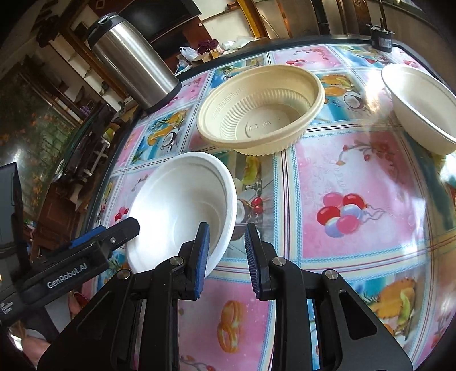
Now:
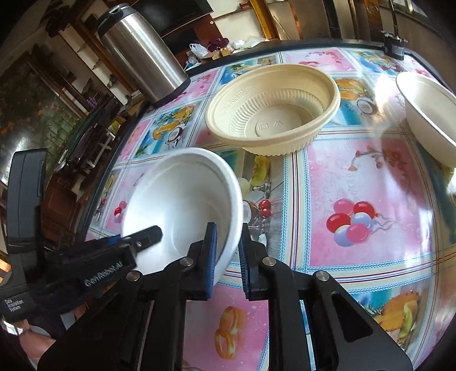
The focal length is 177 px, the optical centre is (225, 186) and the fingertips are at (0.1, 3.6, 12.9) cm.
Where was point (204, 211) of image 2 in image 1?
[203, 212]
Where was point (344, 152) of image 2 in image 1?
[332, 148]
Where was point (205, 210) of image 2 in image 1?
[204, 210]
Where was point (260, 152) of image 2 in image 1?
[250, 152]
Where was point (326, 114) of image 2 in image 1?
[311, 111]
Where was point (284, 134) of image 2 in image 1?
[273, 133]
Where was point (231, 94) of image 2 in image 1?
[221, 98]
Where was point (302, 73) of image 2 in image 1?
[288, 73]
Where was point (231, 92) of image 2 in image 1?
[221, 95]
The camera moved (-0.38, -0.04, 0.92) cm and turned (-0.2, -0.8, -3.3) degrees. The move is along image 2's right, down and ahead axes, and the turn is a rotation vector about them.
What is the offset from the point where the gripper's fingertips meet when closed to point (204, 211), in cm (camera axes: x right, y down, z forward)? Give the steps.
Same point in image 1: (203, 212)
Lens distortion: small
With the camera's turn undone = (203, 212) rotated by (0.2, 0.8, 3.3) degrees = (204, 210)
Shift in y = 210 − 211 = -1 px, too small to triangulate
Estimated depth ≈ 16.3 cm
Right of the camera = (x − centre x) × depth / focal length = (204 − 225) × 16.3 / 177 = -1.9 cm
Down from the camera = (y − centre y) × depth / focal length = (211 − 186) × 16.3 / 177 = 2.3 cm
Offset = (right, down, depth) − fingertips = (-1.9, 2.3, 16.3) − (0.1, 3.6, 12.9) = (-2.0, -1.3, 3.4) cm
Is that point where the fingertips would close? no
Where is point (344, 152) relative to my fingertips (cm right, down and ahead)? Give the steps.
Same point in image 1: (332, 148)
Lens distortion: too large to triangulate
Estimated depth ≈ 14.2 cm
Right of the camera ≈ 11.7 cm
Down from the camera ≈ -3.3 cm
Offset = (right, down, depth) − fingertips = (11.7, -3.3, 14.2) − (0.1, 3.6, 12.9) = (11.6, -6.9, 1.3) cm
Is that point where the fingertips would close? no
